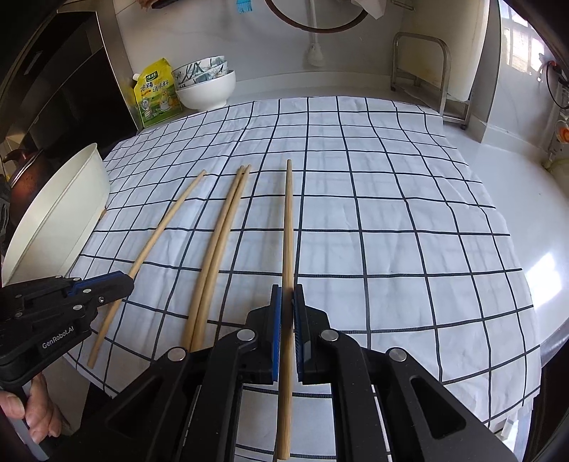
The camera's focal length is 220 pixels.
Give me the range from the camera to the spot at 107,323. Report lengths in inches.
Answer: 5.1
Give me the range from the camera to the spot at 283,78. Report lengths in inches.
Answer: 16.2
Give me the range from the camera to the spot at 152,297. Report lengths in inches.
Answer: 5.8
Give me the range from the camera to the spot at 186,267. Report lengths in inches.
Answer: 6.4
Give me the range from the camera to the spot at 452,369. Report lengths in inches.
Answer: 3.5
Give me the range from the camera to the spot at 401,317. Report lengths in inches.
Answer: 4.7
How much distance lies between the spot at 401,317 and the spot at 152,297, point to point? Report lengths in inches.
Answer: 7.1
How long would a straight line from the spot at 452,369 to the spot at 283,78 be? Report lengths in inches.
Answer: 22.7
